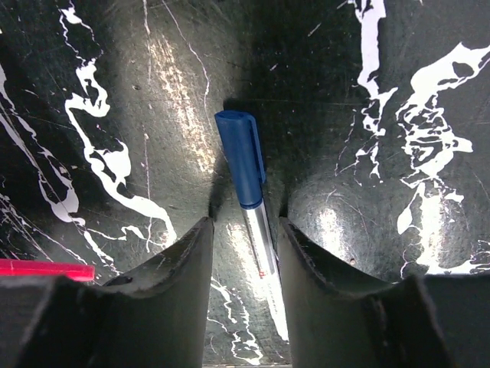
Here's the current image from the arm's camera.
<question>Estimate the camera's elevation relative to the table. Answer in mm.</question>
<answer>113</answer>
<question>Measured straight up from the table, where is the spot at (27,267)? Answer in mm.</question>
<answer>52</answer>
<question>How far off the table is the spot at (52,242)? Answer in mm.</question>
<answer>0</answer>
